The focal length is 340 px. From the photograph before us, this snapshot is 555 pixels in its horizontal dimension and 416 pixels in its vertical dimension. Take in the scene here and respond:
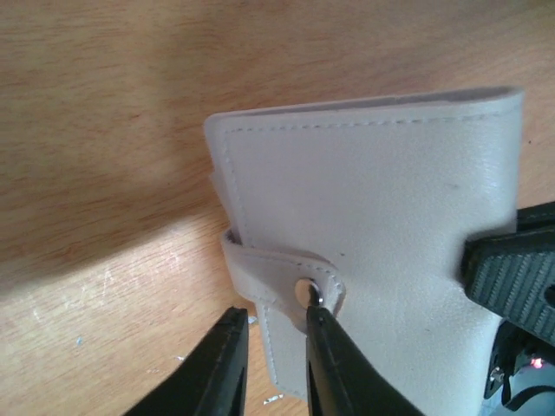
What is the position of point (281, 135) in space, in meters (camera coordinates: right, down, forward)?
(0.002, -0.017, 0.081)

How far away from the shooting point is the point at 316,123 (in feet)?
0.250

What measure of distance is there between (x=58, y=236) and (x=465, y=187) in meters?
0.111

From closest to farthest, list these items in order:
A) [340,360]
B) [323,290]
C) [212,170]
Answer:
[340,360], [323,290], [212,170]

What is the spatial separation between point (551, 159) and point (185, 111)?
1.043 ft

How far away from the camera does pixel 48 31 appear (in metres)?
0.088

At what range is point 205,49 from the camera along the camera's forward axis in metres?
0.111

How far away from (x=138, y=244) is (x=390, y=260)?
8.2 centimetres

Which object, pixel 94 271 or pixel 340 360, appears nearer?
pixel 340 360

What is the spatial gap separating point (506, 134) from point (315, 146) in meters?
0.039

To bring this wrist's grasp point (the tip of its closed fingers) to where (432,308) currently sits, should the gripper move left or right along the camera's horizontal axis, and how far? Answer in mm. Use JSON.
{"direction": "right", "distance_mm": 40}

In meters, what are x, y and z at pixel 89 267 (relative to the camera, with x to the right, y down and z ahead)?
(-0.060, 0.020, 0.109)

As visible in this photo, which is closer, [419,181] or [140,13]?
[419,181]

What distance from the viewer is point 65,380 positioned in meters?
0.115

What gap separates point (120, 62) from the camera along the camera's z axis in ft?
0.324

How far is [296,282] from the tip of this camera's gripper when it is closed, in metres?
0.013

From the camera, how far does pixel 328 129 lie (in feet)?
0.249

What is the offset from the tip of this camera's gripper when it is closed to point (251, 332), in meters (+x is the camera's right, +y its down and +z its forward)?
(-0.011, 0.024, 0.060)

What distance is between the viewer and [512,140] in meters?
0.068

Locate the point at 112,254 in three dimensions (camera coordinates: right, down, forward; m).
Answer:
(-0.054, 0.016, 0.112)

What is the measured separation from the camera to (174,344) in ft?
0.442

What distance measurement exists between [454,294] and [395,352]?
26 millimetres

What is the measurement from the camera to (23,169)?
93 mm

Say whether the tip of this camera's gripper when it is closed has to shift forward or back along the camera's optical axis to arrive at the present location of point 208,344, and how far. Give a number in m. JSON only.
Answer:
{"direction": "back", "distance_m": 0.025}

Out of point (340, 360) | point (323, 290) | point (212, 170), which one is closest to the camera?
point (340, 360)

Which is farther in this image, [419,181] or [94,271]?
[94,271]

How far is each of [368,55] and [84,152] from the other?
120mm
